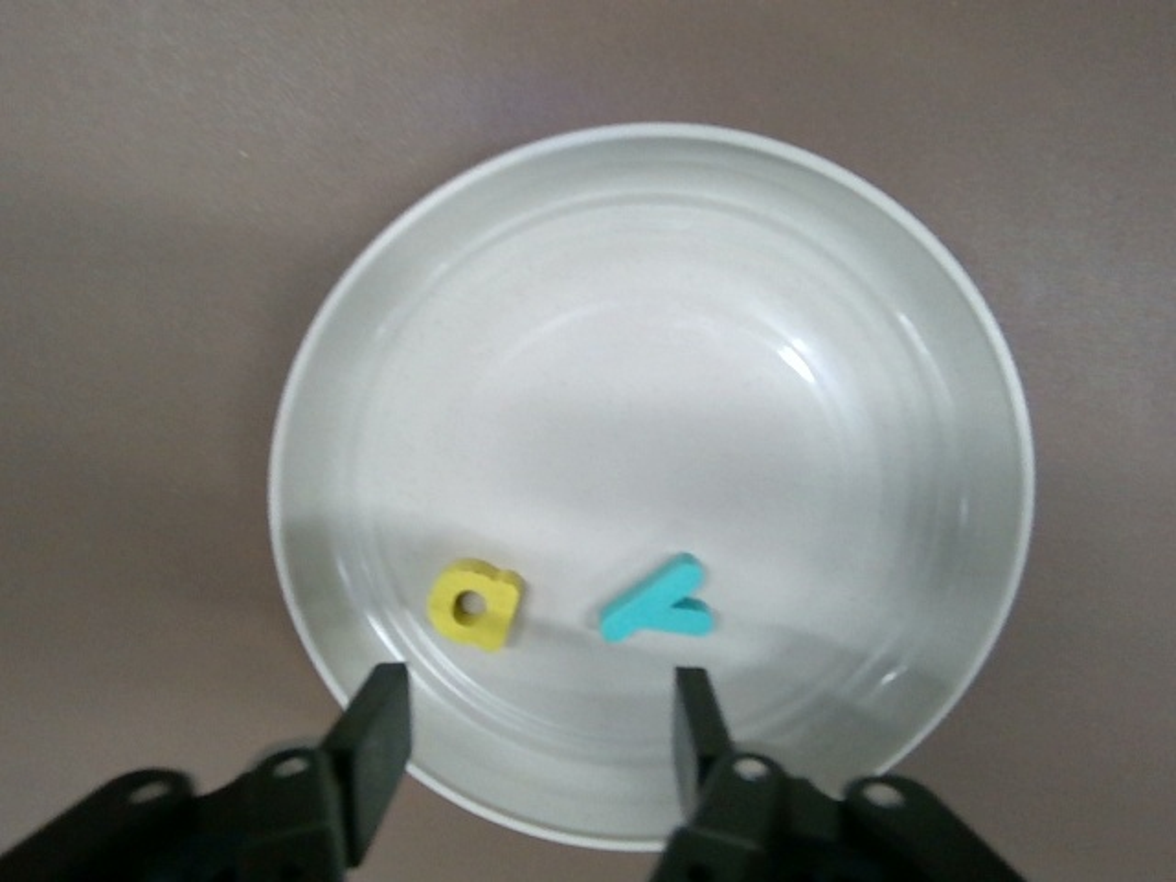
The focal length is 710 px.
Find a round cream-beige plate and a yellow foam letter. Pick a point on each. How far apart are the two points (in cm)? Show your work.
Round cream-beige plate: pixel (653, 204), depth ~ 17.9 cm
Yellow foam letter: pixel (480, 603), depth ~ 21.0 cm
Gap in the image plane ~ 11.8 cm
Depth gap = 21.0 - 17.9 = 3.1 cm
Straight-line distance = sqrt(gap in the image plane**2 + depth gap**2) = sqrt(11.8**2 + 3.1**2) = 12.2 cm
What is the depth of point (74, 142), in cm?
18.6
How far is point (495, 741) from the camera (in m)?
0.213
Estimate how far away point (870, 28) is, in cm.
18.1
